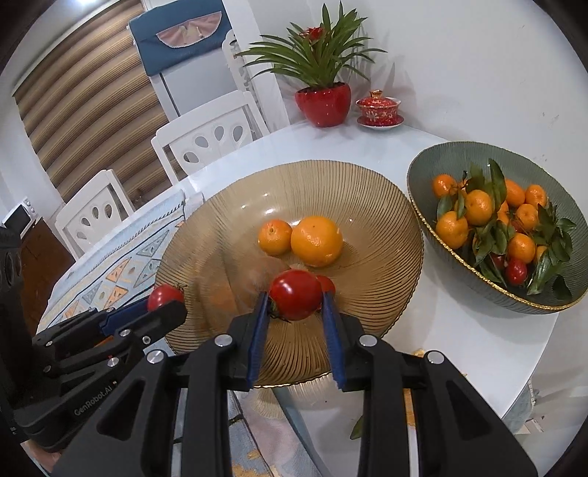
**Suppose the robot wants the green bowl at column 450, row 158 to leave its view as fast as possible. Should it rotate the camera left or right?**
left

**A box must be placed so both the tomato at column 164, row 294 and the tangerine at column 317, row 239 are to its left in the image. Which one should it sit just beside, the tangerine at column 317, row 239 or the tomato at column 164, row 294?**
the tangerine

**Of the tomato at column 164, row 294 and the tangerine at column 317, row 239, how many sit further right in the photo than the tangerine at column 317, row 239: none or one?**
none

